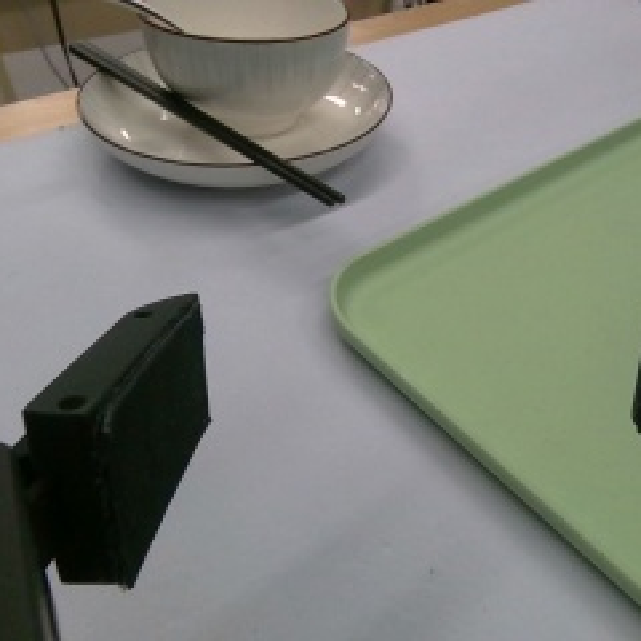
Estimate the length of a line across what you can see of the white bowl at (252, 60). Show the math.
Actual size ≈ 9.9 cm
Edge pixels: (156, 68), (340, 68)
Size in the image = 340 - 156 = 184 px
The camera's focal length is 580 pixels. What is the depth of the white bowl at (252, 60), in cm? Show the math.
Distance from the camera = focal length * actual size / size in the image = 580 * 9.9 / 184 = 31.2 cm
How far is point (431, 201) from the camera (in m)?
0.324
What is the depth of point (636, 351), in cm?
24.2
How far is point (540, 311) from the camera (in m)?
0.256
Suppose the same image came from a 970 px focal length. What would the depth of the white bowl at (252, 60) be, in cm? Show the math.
Distance from the camera = focal length * actual size / size in the image = 970 * 9.9 / 184 = 52.2 cm
